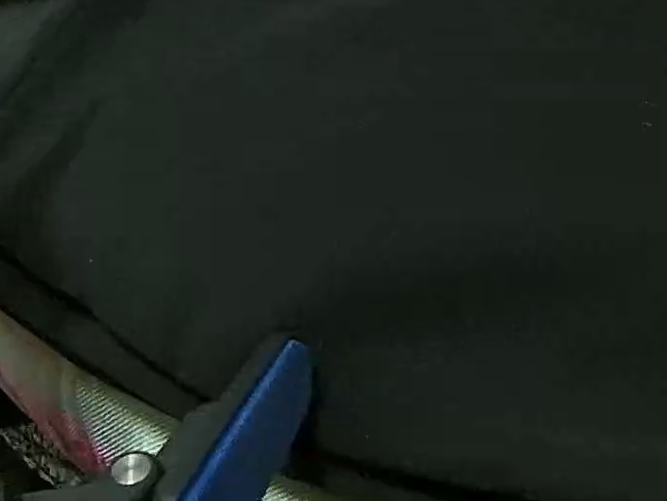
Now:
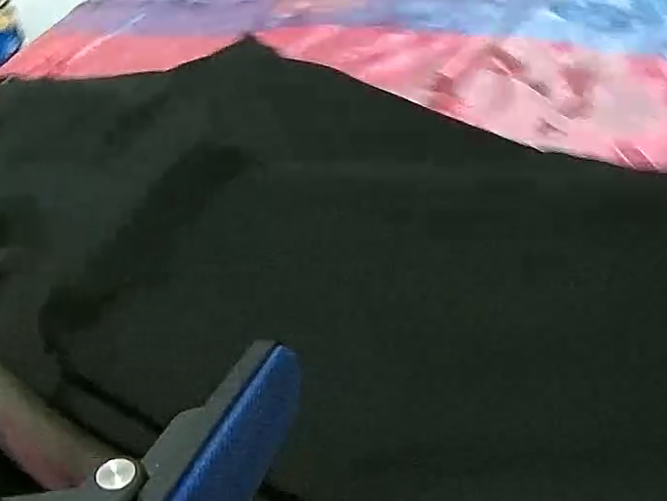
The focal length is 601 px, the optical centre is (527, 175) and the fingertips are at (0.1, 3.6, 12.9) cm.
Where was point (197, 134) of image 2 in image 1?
out of view
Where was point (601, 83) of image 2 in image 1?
out of view
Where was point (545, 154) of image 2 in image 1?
out of view
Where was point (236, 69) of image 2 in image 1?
out of view
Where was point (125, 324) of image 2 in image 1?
[49, 171]
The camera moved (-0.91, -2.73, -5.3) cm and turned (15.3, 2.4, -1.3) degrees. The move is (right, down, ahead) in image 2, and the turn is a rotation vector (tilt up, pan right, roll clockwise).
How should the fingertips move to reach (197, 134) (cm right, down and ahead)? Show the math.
Match in image 1: out of view, so can't triangulate
Estimated depth ≈ 27.7 cm
Right of the camera ≈ -17.2 cm
Down from the camera ≈ -2.1 cm
From the fingertips = (right, down, depth) − fingertips = (-17.2, -2.1, 27.7) − (0.1, 3.6, 12.9) = (-17.3, -5.7, 14.8) cm
Would closing now pinch that exact spot? no
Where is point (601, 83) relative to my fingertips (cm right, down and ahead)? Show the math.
Match in image 1: out of view, so can't triangulate
Estimated depth ≈ 34.1 cm
Right of the camera = (x − centre x) × depth / focal length = (601 − 527) × 34.1 / 601 = 4.2 cm
Down from the camera = (y − centre y) × depth / focal length = (83 − 175) × 34.1 / 601 = -5.2 cm
From the fingertips = (right, down, depth) − fingertips = (4.2, -5.2, 34.1) − (0.1, 3.6, 12.9) = (4.1, -8.8, 21.2) cm
Would closing now pinch that exact spot? no
